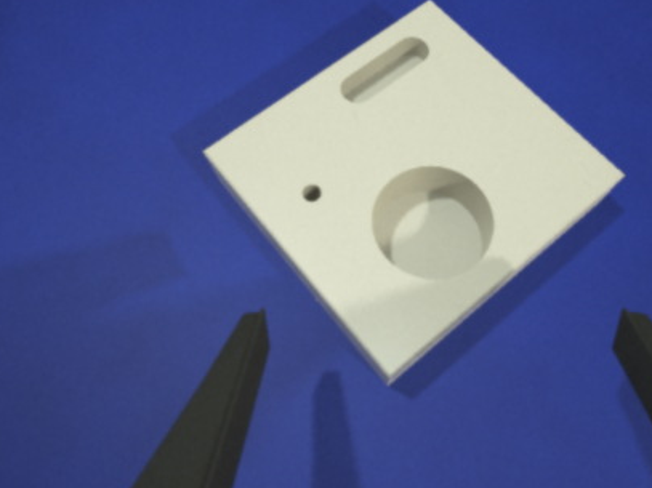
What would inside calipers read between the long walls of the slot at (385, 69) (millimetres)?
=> 8mm.
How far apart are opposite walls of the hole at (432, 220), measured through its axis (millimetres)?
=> 27mm.
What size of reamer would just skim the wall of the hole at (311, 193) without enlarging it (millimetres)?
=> 4mm.
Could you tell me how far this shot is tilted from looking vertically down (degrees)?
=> 20°.
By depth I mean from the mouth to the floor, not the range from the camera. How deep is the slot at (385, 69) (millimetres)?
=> 7mm.
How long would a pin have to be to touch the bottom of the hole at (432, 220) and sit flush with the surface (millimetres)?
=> 14mm.
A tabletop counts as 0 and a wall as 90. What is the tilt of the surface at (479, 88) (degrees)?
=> 0°.
